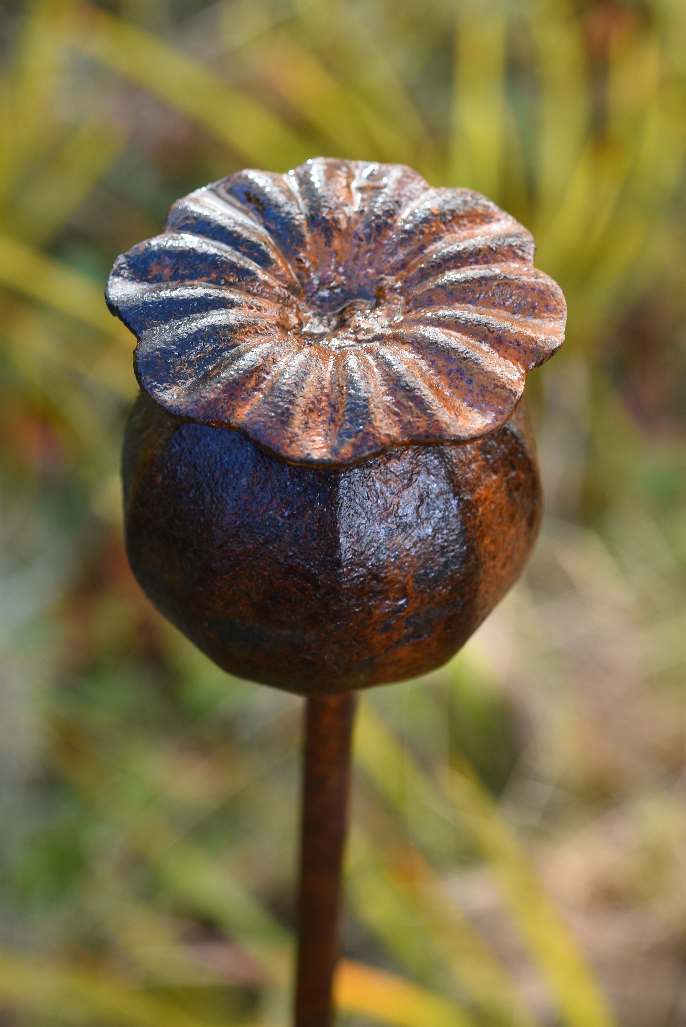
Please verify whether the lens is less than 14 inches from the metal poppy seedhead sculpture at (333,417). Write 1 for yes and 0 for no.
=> 1
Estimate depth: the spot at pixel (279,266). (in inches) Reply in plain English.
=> The depth is 9.1 inches.
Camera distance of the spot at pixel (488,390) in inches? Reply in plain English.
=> Somewhere near 8.4 inches.
